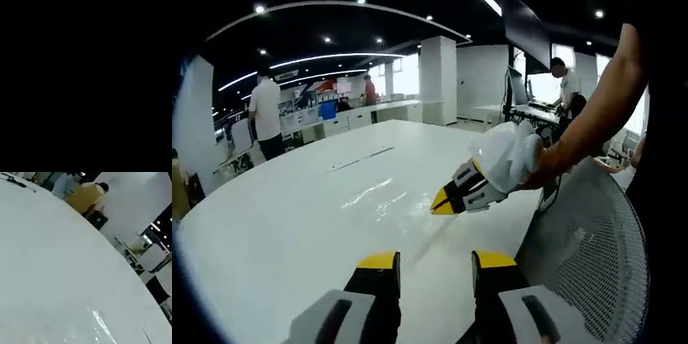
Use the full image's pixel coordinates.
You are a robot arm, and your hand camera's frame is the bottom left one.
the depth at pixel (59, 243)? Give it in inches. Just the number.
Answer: 18.9
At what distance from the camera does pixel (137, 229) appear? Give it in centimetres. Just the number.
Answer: 295.2
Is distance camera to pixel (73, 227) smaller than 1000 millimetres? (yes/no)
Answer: yes
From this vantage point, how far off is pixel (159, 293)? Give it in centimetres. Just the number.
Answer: 179.3
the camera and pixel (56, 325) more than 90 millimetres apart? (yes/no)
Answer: yes
